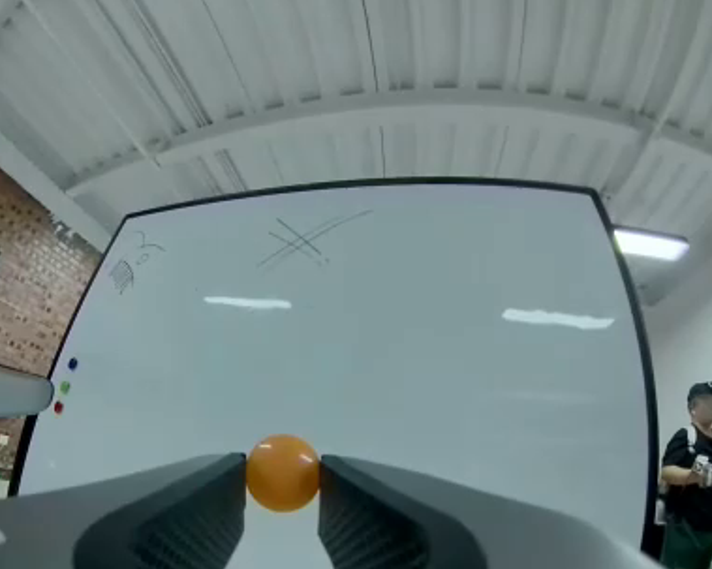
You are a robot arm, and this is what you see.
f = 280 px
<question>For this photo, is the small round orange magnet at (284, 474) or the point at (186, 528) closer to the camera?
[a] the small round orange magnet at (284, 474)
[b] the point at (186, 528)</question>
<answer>b</answer>
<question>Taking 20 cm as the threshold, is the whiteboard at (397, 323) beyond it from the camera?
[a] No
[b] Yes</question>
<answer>b</answer>
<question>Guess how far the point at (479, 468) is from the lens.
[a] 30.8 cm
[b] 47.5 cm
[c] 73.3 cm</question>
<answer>a</answer>
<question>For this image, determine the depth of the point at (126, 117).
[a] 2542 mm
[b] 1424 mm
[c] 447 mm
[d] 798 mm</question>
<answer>b</answer>
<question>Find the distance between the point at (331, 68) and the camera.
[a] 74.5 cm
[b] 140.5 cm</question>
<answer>b</answer>
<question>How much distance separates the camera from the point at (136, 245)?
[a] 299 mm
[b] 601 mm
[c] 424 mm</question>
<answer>b</answer>
